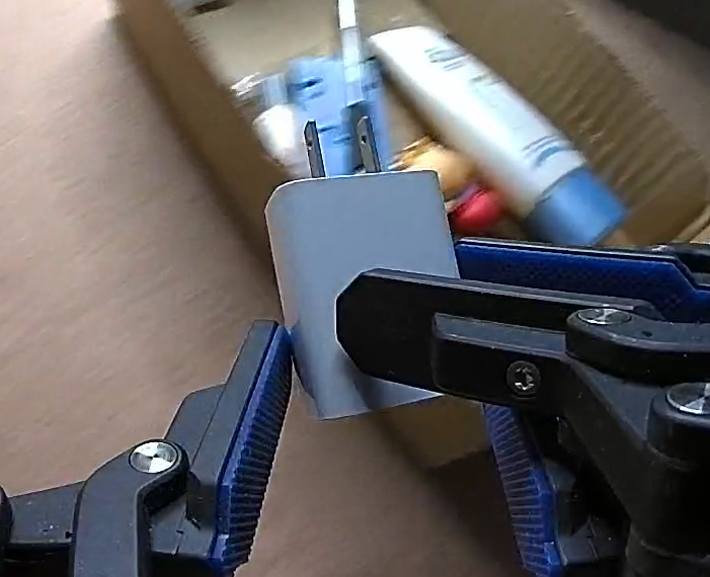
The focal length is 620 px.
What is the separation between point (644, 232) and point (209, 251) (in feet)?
0.676

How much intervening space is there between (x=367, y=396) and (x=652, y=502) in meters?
0.072

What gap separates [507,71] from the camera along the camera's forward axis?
30.5 cm

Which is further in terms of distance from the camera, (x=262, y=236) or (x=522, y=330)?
(x=262, y=236)

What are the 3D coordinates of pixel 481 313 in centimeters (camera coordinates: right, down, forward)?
(2.0, 0.4, 9.7)

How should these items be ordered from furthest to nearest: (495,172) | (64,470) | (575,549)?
(495,172) → (64,470) → (575,549)

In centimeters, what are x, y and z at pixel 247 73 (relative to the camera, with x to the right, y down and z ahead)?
(-5.0, -9.6, 26.9)

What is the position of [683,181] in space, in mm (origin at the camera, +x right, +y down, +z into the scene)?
(153, -45, 259)

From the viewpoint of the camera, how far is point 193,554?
2.93 inches

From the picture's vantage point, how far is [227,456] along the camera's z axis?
0.284 ft

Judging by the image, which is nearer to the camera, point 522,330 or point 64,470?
point 522,330

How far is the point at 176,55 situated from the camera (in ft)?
0.726

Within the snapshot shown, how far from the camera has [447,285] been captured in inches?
3.91

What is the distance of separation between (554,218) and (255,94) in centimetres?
13.9

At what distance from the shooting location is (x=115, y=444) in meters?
0.196

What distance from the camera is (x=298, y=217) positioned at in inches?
4.65

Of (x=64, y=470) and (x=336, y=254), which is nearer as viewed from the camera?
(x=336, y=254)

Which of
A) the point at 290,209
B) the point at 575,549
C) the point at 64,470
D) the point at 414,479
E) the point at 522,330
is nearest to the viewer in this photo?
the point at 575,549

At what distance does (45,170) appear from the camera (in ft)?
0.743

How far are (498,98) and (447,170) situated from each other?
0.048 m

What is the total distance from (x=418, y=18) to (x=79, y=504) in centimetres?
31.1

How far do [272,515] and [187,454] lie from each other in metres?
0.127

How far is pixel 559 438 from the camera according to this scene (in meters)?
0.085
